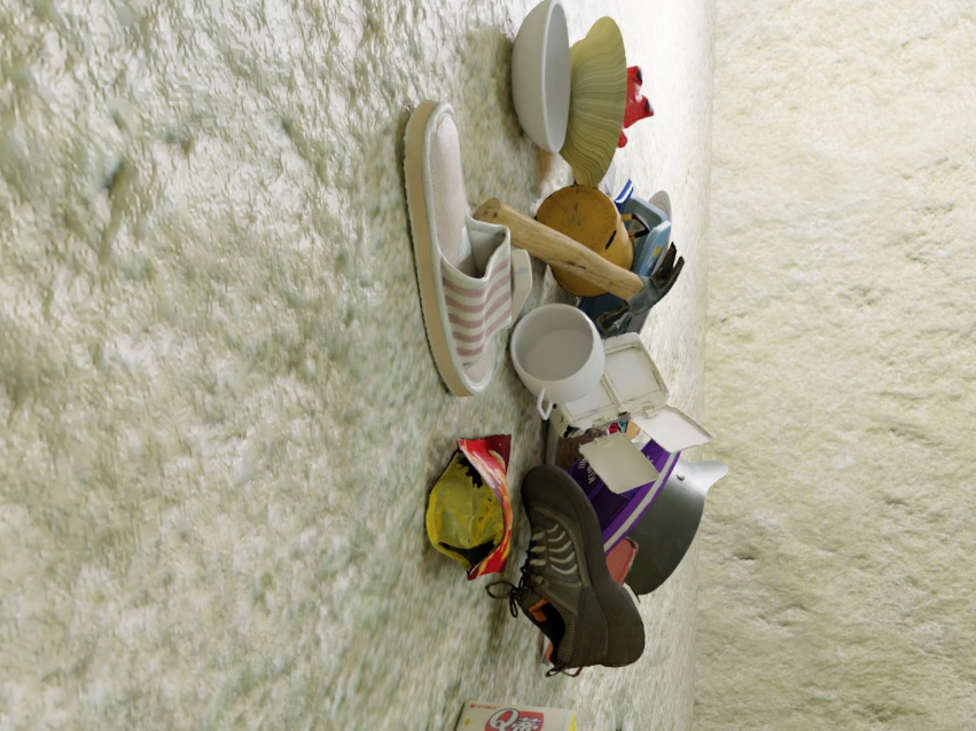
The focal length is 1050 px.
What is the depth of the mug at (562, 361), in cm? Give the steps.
Opposite edges: (534, 309), (583, 397)
True span ≈ 10.6 cm
Apparent span = √((583 − 534)² + (397 − 309)²) = 101 px
Distance from the camera = focal length × true span / apparent span = 1050 × 10.6 / 101 = 110.2 cm
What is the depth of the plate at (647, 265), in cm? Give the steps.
Opposite edges: (642, 199), (637, 334)
True span ≈ 17.6 cm
Apparent span = √((642 − 637)² + (334 − 199)²) = 135 px
Distance from the camera = focal length × true span / apparent span = 1050 × 17.6 / 135 = 136.9 cm
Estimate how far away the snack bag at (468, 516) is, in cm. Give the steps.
Opposite edges: (467, 438), (471, 580)
True span ≈ 13.0 cm
Apparent span = √((471 − 467)² + (580 − 438)²) = 142 px
Distance from the camera = focal length × true span / apparent span = 1050 × 13.0 / 142 = 96.1 cm
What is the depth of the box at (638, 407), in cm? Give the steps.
Opposite edges: (606, 339), (688, 448)
True span ≈ 15.0 cm
Apparent span = √((688 − 606)² + (448 − 339)²) = 136 px
Distance from the camera = focal length × true span / apparent span = 1050 × 15.0 / 136 = 115.8 cm
